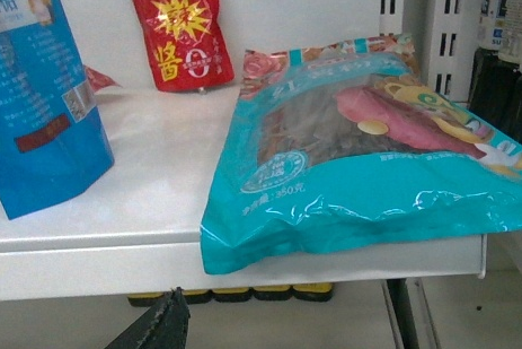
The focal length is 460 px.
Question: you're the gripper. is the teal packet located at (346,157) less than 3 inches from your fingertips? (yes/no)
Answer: no

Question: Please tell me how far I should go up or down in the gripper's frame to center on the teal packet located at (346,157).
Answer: 1.4 inches down

